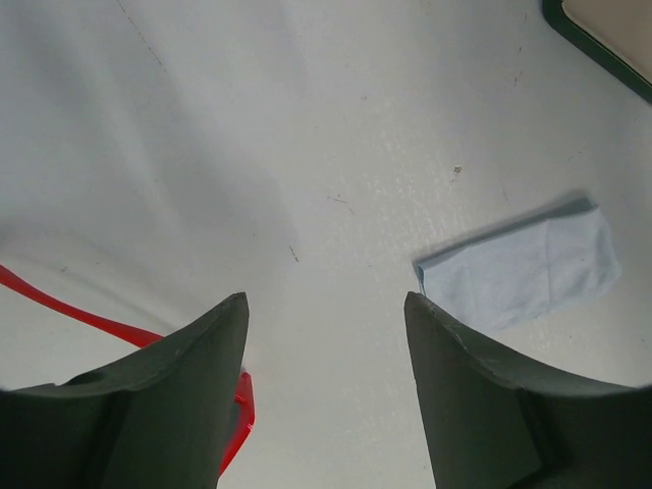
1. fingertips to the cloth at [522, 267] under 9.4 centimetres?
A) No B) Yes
A)
